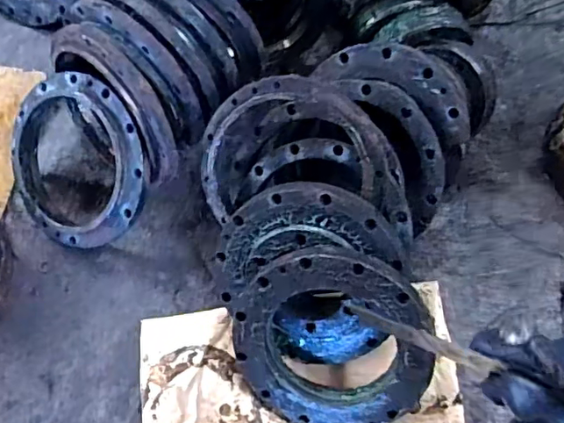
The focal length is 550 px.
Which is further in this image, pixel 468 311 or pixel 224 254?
pixel 468 311

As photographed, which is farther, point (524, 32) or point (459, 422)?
point (524, 32)

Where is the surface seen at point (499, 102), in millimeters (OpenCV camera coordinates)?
(342, -171, 876)

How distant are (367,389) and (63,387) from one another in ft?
1.299

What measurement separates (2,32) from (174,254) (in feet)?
1.568

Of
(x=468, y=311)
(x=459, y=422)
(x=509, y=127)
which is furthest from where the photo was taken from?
(x=509, y=127)

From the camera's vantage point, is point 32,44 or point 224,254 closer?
point 224,254

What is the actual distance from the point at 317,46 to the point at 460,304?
467mm

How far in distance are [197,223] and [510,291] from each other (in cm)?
45.6

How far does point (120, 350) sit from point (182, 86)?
361mm

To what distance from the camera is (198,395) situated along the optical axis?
0.698m

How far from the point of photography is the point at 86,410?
0.715 m

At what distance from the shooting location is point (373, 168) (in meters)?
0.658

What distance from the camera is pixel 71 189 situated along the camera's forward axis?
0.824m

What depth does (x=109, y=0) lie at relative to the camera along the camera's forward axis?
2.274 feet

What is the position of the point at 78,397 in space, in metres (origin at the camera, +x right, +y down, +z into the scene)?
(-0.267, 0.243, 0.720)

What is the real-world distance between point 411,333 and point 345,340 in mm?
256

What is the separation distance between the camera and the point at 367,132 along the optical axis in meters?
0.653

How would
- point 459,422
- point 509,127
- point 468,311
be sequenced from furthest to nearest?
point 509,127 → point 468,311 → point 459,422

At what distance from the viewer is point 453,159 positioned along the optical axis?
2.381ft

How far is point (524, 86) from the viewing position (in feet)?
2.950

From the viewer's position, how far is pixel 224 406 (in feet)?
2.312

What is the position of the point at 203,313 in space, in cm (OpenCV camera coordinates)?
(-10.6, 13.8, 74.4)
